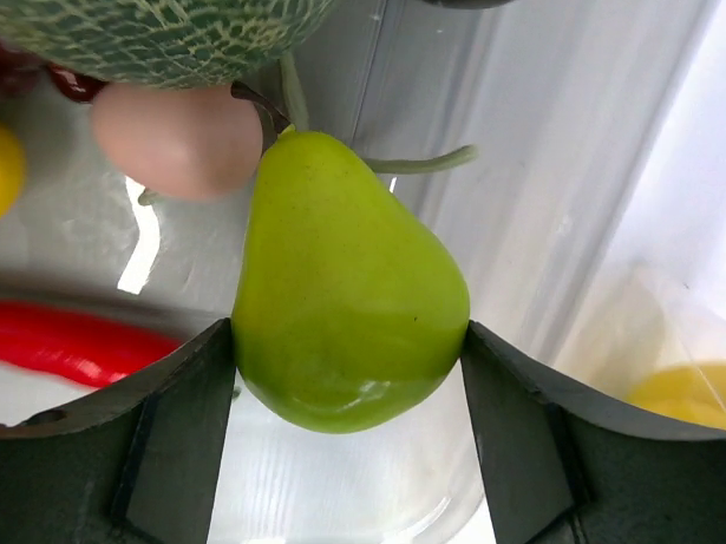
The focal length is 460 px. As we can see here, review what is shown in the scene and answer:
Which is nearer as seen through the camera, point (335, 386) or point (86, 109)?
point (335, 386)

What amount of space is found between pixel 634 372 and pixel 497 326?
0.386 feet

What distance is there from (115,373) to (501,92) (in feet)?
0.69

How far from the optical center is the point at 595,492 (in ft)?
0.22

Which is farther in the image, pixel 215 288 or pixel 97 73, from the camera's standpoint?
pixel 215 288

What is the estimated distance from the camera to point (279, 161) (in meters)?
0.13

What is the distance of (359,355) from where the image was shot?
0.386ft

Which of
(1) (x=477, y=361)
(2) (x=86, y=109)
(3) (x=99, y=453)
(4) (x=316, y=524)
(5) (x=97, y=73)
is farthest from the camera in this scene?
(4) (x=316, y=524)

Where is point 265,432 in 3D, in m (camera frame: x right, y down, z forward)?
(-0.055, 0.089, 0.255)

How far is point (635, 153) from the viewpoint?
0.24 metres

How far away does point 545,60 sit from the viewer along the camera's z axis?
0.21m

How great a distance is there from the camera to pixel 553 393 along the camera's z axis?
0.09 meters

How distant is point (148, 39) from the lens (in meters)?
0.09

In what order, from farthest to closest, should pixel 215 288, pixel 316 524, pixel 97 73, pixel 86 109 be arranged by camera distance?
pixel 316 524 → pixel 215 288 → pixel 86 109 → pixel 97 73

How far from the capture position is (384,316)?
0.393 feet

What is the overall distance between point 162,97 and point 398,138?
0.10 m

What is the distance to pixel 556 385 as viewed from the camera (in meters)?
0.09

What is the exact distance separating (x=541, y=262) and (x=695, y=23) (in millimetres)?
135

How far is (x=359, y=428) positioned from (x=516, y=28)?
7.24 inches

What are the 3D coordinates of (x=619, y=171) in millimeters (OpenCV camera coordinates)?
(137, -54, 245)

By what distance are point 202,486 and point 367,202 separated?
8.4 centimetres

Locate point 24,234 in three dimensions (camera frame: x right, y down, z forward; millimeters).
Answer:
(-141, -16, 189)
